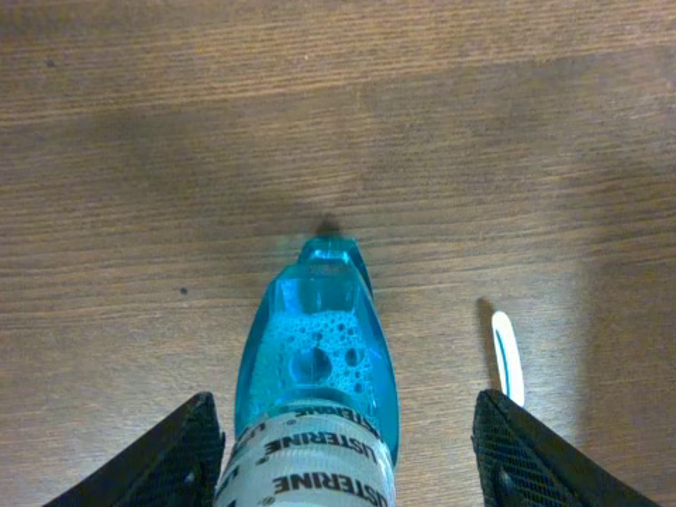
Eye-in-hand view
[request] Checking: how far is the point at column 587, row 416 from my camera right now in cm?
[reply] about 23.5 centimeters
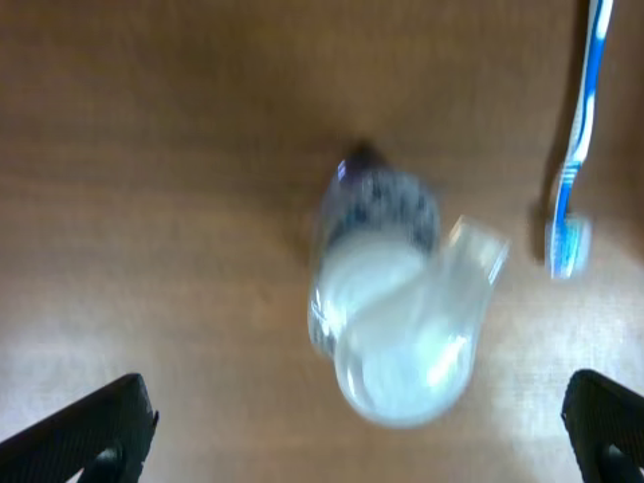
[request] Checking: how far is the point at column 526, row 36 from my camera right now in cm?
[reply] about 23.9 centimeters
